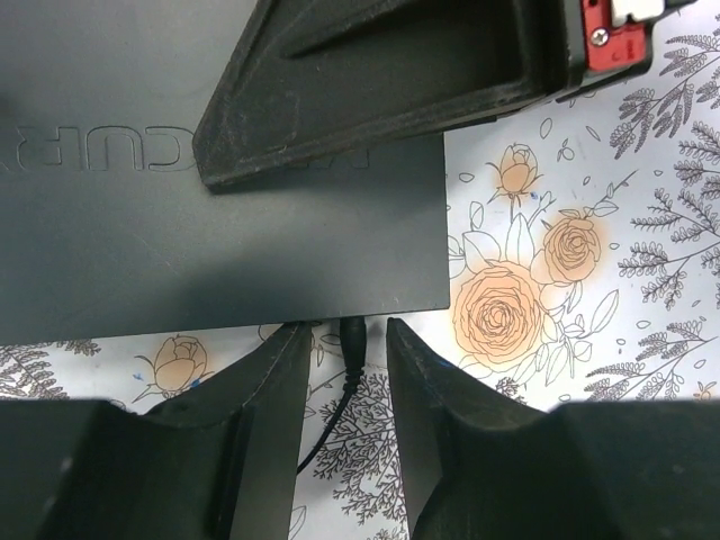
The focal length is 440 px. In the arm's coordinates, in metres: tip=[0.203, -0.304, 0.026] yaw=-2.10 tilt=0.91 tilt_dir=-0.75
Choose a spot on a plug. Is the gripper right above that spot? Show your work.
Plug: at (354, 348)
Going straight down, the gripper lands at: (347, 327)
Gap right in the picture ≈ 0.000 m
Gap up in the picture ≈ -0.006 m
Picture right, in the arm's axes = (cos(yaw), sin(yaw)) = (cos(-2.10), sin(-2.10)) = (-0.505, -0.863)
Picture up, in the arm's axes = (-sin(yaw), cos(yaw)) = (0.863, -0.505)
Move = gap right * picture right + gap up * picture up = 0.000 * (-0.505, -0.863) + (-0.006) * (0.863, -0.505) = (-0.005, 0.003) m
New position = tip + move = (0.203, -0.304) + (-0.005, 0.003) = (0.198, -0.301) m
Length of the move = sqrt((-0.005)^2 + 0.003^2) = 0.006 m
Lined up (within 0.02 m)? 0.006 < 0.02, so yes
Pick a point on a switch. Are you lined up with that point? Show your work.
Switch: at (226, 236)
Going straight down, the gripper lands at: (347, 327)
Gap right in the picture ≈ -0.039 m
Gap up in the picture ≈ 0.028 m
Picture right, in the arm's axes = (cos(yaw), sin(yaw)) = (cos(-2.10), sin(-2.10)) = (-0.505, -0.863)
Picture up, in the arm's axes = (-sin(yaw), cos(yaw)) = (0.863, -0.505)
Move = gap right * picture right + gap up * picture up = -0.039 * (-0.505, -0.863) + 0.028 * (0.863, -0.505) = (0.044, 0.020) m
New position = tip + move = (0.203, -0.304) + (0.044, 0.020) = (0.247, -0.284) m
Length of the move = sqrt(0.044^2 + 0.020^2) = 0.048 m
Lined up (within 0.02 m)? 0.048 >= 0.02, so no
